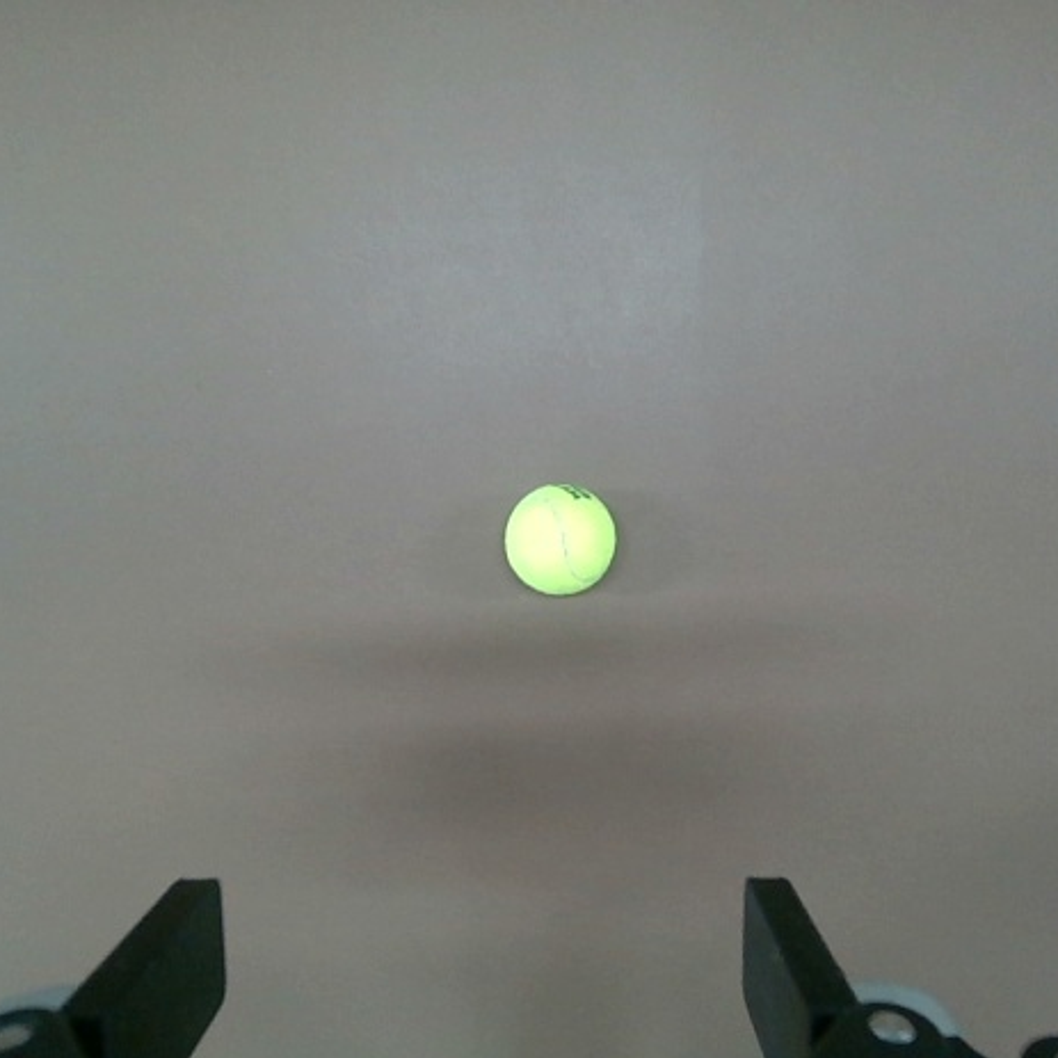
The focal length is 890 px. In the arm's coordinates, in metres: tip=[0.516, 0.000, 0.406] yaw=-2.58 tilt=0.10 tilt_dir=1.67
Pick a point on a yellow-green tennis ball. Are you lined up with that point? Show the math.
Yellow-green tennis ball: at (563, 526)
Spot straight below the gripper: (551, 557)
Offset right in the image ≈ 0.008 m
Offset up in the image ≈ 0.019 m
Image right, in the arm's axes = (cos(yaw), sin(yaw)) = (cos(-2.58), sin(-2.58)) = (-0.846, -0.533)
Image up, in the arm's axes = (-sin(yaw), cos(yaw)) = (0.533, -0.846)
Move = offset right × image right + offset up × image up = 0.008 × (-0.846, -0.533) + 0.019 × (0.533, -0.846) = (0.003, -0.020) m
New position = tip + move = (0.516, 0.000) + (0.003, -0.020) = (0.519, -0.020) m
Distance to move = √(0.003² + (-0.020)²) = 0.02022 m
Lined up (within 0.02 m)? 0.02022 ≥ 0.02, so no
